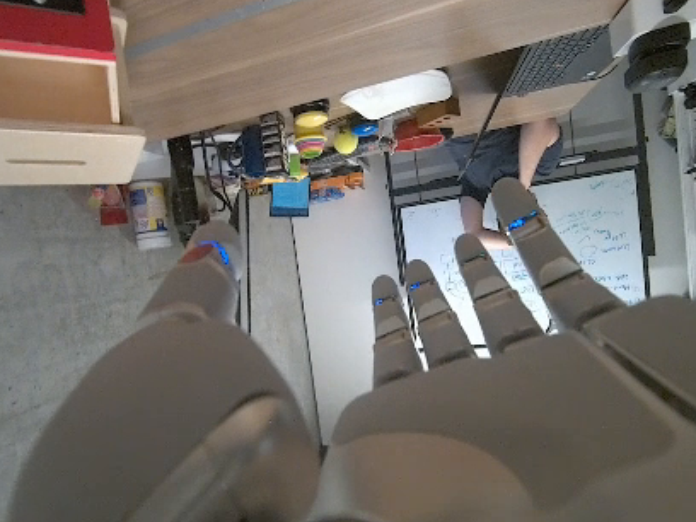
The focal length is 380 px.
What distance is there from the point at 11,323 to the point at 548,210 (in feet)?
6.965

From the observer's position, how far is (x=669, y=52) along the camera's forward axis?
1.507ft

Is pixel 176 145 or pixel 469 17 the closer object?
pixel 469 17

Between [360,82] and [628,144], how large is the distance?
73.81 inches

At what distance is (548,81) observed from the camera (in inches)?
33.48

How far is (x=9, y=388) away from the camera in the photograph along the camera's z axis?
35.37 inches

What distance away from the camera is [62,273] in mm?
1051

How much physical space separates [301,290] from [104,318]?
1.495 meters

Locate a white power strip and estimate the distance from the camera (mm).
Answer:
(688, 14), 453 mm

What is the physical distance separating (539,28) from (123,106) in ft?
1.713

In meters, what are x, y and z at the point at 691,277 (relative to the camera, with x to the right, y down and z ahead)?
(1.692, 0.074, 1.819)

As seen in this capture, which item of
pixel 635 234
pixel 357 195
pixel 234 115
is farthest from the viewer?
pixel 357 195

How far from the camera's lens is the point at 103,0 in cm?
26.0

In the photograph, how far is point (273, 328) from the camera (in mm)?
2174

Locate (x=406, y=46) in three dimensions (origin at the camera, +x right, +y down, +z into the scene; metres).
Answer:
(0.081, -0.269, 0.517)

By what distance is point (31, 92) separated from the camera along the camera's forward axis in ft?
1.064

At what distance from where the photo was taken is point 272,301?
7.207ft

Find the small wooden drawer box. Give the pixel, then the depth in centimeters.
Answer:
(16, 92), 31.9 centimeters

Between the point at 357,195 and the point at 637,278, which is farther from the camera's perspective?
the point at 357,195
